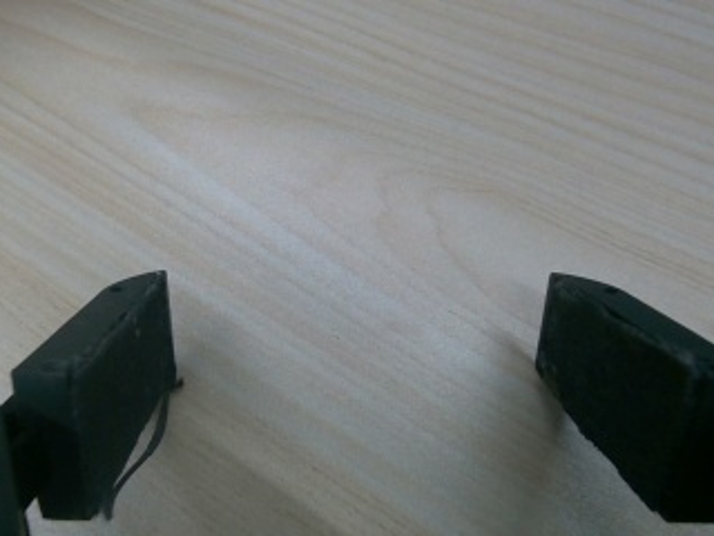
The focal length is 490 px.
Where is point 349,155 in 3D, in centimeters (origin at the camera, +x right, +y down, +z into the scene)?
(-0.2, -3.1, 13.4)

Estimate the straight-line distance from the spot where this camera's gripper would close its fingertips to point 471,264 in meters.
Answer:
0.03

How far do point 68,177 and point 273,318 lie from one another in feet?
0.23

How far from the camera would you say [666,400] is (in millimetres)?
65

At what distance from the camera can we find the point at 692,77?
0.526 ft

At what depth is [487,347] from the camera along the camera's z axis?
0.11m

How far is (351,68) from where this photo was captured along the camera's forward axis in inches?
5.97

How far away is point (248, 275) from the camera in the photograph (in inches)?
4.45

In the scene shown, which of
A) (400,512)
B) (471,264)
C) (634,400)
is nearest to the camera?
(634,400)

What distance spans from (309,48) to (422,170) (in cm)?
6.0

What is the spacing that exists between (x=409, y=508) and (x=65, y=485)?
0.06 metres

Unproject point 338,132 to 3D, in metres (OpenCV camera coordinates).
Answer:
(-0.006, -0.038, 0.138)

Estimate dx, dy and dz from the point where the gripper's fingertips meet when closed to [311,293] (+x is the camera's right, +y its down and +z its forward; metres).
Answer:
(-0.009, -0.001, -0.001)

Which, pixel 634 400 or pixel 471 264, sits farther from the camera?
pixel 471 264

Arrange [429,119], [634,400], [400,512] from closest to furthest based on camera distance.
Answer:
[634,400], [400,512], [429,119]

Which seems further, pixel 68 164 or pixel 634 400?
pixel 68 164

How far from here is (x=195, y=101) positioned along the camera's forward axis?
140 millimetres

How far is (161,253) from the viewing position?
114 mm

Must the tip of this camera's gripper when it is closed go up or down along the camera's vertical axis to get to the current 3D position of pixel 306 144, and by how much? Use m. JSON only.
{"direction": "up", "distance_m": 0.041}

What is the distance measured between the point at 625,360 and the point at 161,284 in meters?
0.07

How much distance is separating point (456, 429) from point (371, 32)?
12.8 centimetres

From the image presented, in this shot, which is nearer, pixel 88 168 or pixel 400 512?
pixel 400 512

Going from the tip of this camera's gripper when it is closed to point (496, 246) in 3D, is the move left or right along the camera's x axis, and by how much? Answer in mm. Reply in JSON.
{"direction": "right", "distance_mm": 35}

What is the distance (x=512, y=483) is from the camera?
9.6 centimetres

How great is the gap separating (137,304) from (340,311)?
0.05 m

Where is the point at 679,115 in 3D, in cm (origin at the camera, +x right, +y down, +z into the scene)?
(9.5, -4.5, 15.1)

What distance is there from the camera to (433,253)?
120mm
